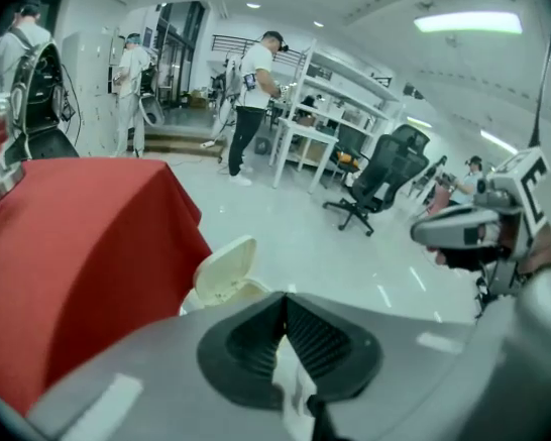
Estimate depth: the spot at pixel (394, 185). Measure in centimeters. The camera is 113.0 centimeters from the spot at pixel (394, 185).
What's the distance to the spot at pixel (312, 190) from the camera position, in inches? It's about 76.8 inches away.
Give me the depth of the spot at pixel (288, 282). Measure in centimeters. About 97.6 centimeters.
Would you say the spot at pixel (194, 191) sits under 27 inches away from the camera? no
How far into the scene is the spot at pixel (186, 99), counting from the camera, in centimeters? The camera is 442.0 centimeters from the spot at pixel (186, 99).
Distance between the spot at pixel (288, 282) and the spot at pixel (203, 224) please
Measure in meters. Looks like 0.785 meters.
